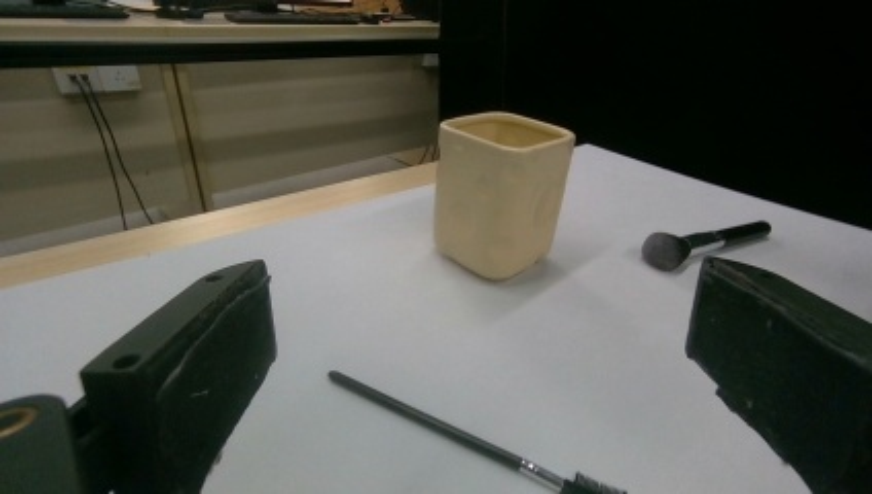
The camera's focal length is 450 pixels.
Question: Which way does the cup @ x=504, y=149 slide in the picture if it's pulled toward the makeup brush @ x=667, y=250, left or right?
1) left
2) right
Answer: 2)

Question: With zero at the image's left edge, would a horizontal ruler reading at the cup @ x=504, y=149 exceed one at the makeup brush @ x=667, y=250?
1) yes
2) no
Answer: 2)

